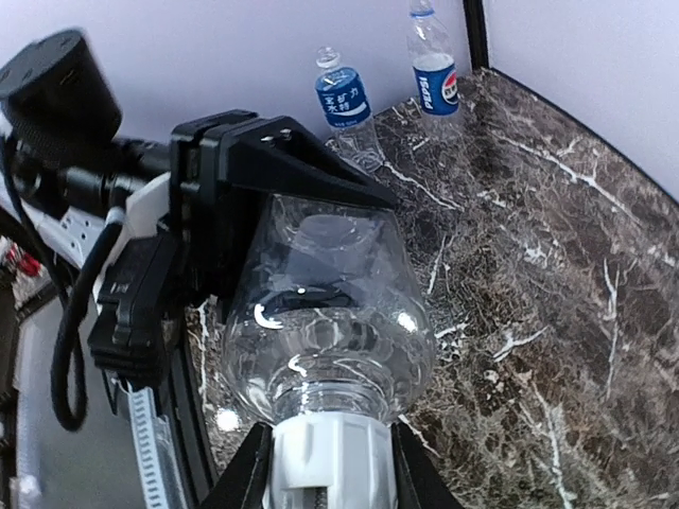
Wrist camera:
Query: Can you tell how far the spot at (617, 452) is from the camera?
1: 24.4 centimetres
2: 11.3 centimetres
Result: 1: 24.4 centimetres
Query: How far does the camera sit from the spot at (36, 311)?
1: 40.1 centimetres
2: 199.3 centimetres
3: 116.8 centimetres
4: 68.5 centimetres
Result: 4: 68.5 centimetres
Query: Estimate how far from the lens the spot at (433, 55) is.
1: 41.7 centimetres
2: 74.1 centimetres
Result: 1: 41.7 centimetres
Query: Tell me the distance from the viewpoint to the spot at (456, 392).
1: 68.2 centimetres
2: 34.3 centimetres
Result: 2: 34.3 centimetres
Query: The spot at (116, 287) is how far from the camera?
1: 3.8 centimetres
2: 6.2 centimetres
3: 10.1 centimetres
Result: 3: 10.1 centimetres
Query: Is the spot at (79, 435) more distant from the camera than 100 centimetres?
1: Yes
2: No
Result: 2: No
